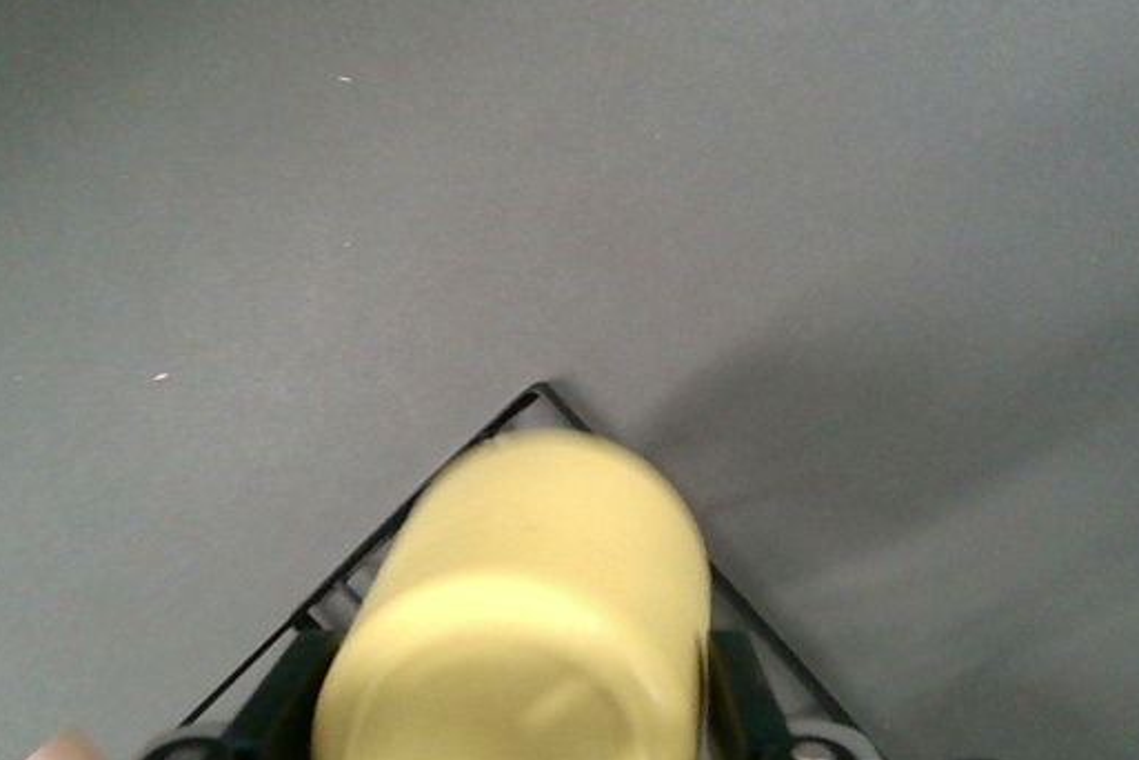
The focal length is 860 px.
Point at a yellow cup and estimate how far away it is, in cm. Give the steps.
Location: (507, 716)
Edges: (331, 668), (702, 668)
Size in the image = 702 − 331 = 371 px
True size ≈ 6.0 cm
Depth = focal length × true size / size in the image = 860 × 6.0 / 371 = 13.9 cm
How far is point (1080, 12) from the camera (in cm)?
25.3
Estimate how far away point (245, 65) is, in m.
0.30
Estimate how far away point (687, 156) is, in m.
0.28
